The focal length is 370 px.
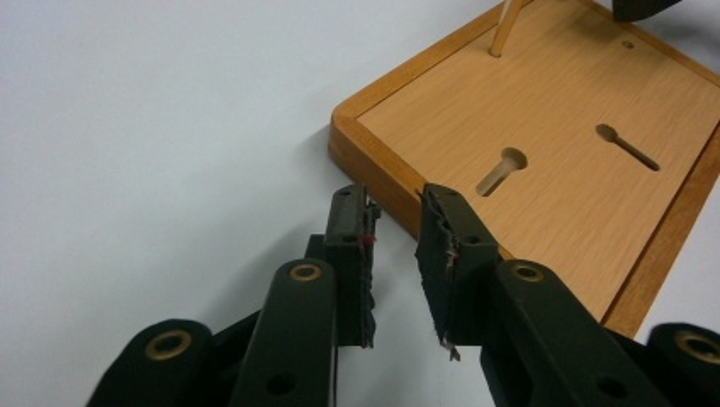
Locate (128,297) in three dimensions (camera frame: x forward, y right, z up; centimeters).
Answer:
(11.5, -7.3, -3.0)

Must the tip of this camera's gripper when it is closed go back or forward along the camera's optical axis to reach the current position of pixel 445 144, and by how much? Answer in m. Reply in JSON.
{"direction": "forward", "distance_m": 0.022}

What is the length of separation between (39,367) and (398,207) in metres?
0.117

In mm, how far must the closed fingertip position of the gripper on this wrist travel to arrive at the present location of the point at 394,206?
22

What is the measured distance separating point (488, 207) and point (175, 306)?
0.348 ft

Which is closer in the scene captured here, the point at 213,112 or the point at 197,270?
the point at 197,270

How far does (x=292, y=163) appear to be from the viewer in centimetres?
14.7

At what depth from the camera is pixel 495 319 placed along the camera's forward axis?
0.071 metres

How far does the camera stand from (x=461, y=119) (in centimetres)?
14.1

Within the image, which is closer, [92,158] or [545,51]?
[92,158]

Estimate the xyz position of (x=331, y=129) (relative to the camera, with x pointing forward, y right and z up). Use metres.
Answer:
(0.135, -0.010, 0.027)

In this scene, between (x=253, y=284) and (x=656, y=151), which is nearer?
(x=253, y=284)

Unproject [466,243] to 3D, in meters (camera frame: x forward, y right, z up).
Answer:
(0.072, 0.021, -0.008)

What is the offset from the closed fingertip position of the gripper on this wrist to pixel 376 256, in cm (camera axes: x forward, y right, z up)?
(2.1, -0.4, -1.7)

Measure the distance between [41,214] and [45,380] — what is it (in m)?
0.055

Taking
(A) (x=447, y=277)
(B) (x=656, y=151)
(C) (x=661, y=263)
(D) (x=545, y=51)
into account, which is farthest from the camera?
(D) (x=545, y=51)

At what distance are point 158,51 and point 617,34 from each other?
0.223 metres

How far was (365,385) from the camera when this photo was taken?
0.366 feet

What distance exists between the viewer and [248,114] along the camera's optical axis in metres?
0.156

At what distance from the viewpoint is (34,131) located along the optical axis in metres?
0.140

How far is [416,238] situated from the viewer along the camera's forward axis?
13.6 cm

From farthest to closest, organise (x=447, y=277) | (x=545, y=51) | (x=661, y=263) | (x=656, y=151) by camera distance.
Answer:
1. (x=545, y=51)
2. (x=656, y=151)
3. (x=661, y=263)
4. (x=447, y=277)

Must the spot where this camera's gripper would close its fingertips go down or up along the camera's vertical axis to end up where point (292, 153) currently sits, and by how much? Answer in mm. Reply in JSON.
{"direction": "up", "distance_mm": 22}

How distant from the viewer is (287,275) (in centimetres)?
7.1

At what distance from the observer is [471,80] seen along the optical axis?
153 mm

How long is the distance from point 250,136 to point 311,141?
0.025 meters

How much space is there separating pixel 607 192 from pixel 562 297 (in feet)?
0.300
